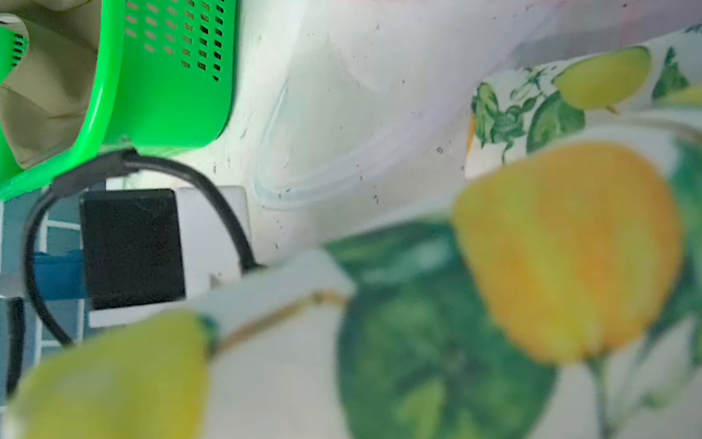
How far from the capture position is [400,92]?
0.843 feet

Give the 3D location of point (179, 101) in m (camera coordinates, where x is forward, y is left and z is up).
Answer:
(0.340, 0.111, 0.069)

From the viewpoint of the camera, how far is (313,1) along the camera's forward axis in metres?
0.32

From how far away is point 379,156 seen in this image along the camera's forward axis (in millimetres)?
262

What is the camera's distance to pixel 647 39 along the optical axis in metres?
0.17

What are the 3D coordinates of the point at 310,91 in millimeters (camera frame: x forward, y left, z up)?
(310, 23, 69)

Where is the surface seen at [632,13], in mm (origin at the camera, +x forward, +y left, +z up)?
(181, -97, 65)

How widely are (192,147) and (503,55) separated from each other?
0.25m

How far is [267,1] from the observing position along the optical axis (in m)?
0.36

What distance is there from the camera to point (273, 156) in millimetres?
332

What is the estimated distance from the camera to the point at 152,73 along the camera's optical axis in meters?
0.32

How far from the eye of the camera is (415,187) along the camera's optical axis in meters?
0.24

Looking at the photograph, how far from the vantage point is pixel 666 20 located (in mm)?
173
